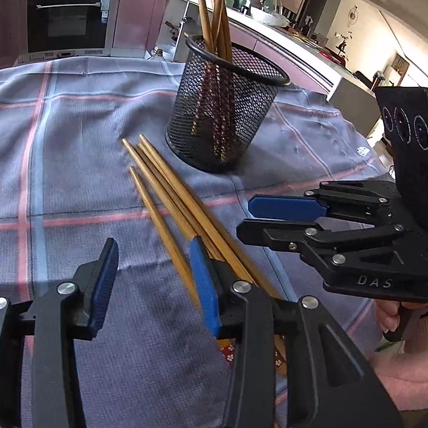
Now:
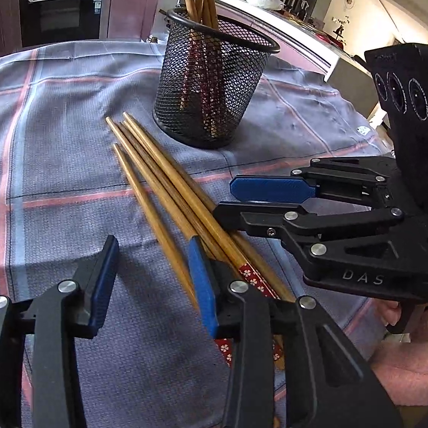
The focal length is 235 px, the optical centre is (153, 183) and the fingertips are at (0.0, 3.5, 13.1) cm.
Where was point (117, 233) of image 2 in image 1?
[134, 253]
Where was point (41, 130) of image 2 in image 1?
[58, 149]
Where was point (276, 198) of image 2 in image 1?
[292, 217]
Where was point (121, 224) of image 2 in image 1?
[138, 245]
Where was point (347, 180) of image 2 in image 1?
[353, 201]
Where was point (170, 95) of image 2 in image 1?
[182, 118]
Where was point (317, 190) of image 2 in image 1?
[327, 210]
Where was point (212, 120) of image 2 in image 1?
[222, 147]
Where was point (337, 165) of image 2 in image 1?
[343, 187]
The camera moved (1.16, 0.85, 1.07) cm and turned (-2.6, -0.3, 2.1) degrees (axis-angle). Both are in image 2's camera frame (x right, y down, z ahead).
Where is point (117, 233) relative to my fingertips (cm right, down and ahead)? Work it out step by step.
Same point in image 1: (134, 253)
Lens distortion: small
With the camera's turn undone = (134, 253) rotated by (2.6, 0.3, -2.1) degrees = (138, 242)
Parallax in x = 138 - 117 = 21 px
Pixels from centre = 138 - 153 = -15 px
Depth = (focal length * move right - pixels from centre * move ahead) / parallax = (235 * 1.16 - (-15) * 1.07) / 21 = (272.6 - (-16.05)) / 21 = 288.65 / 21 = 13.7 cm
Right of the camera = (x - centre x) * depth / focal length = (117 - 153) * 13.7 / 235 = -2.1 cm
Down from the camera = (y - centre y) * depth / focal length = (233 - 183) * 13.7 / 235 = 2.9 cm
From the fingertips = (right, down, depth) - fingertips = (-2.1, 2.9, 13.7) - (0.0, 3.5, 13.1) = (-2.1, -0.6, 0.6) cm
Is that point where the fingertips would close? maybe
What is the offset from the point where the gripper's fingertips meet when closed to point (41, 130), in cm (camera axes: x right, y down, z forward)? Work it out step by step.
Same point in image 1: (58, 149)
Lens distortion: too large to triangulate
Estimated depth ~ 16.9 cm
Right of the camera ~ -9.0 cm
Down from the camera ~ -4.2 cm
From the fingertips = (right, down, depth) - fingertips = (-9.0, -4.2, 16.9) - (0.0, 3.5, 13.1) = (-9.0, -7.7, 3.8) cm
Is that point where the fingertips would close? no
